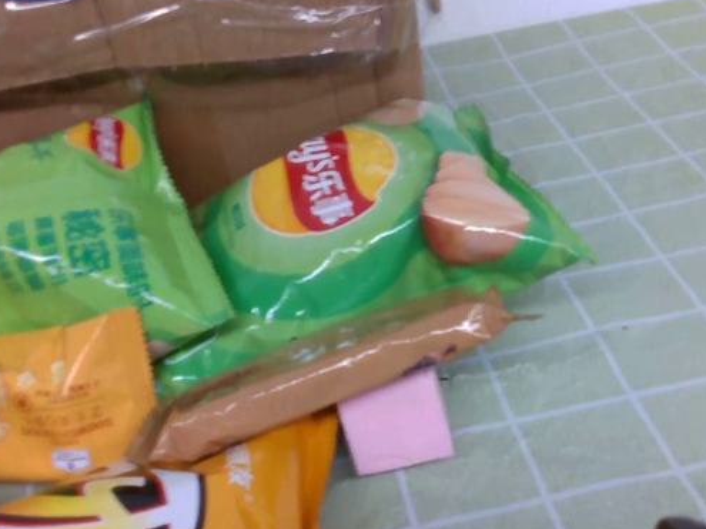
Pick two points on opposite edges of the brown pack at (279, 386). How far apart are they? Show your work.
Actual size ≈ 13.6 cm
Edges: (131, 446), (501, 298)
Apparent size = √((501 − 131)² + (446 − 298)²) = 399 px
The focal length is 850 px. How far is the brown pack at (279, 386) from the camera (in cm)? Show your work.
Depth = focal length × actual size / apparent size = 850 × 13.6 / 399 = 29.0 cm
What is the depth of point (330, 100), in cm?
39.7
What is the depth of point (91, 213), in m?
0.33
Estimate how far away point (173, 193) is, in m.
0.37
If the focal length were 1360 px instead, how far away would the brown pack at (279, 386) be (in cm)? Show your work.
Depth = focal length × actual size / apparent size = 1360 × 13.6 / 399 = 46.4 cm
